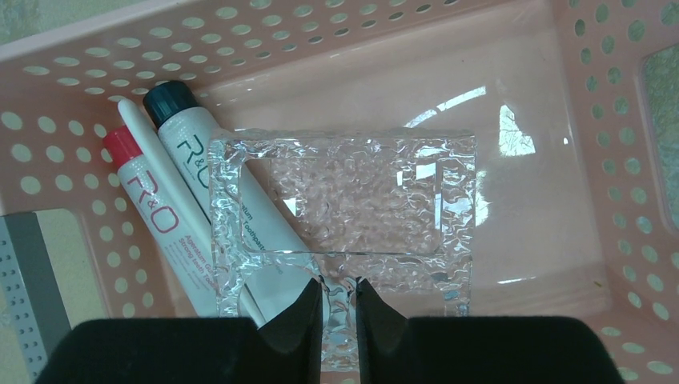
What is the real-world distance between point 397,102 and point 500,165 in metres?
0.072

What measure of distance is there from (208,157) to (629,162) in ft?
0.696

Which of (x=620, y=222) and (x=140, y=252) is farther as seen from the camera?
(x=140, y=252)

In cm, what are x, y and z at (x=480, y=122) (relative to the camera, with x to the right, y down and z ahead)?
(7.9, -4.3, 20.5)

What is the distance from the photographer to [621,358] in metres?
0.031

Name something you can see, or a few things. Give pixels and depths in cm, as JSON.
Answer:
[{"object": "pink basket", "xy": [512, 48], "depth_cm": 20.0}, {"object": "white toothbrush", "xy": [152, 152], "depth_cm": 18.1}]

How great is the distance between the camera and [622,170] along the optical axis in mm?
173

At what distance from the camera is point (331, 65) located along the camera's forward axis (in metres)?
0.206

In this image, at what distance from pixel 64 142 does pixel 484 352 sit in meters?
0.216

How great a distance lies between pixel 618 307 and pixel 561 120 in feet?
0.375

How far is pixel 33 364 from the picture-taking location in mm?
31

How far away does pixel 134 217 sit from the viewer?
0.210 metres

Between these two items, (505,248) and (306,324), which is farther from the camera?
(505,248)

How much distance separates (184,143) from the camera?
185 mm

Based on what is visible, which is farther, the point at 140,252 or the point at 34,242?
the point at 140,252

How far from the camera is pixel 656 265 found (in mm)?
166

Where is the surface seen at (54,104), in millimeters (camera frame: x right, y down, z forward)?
(-146, -46, 172)

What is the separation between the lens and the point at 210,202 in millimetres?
187
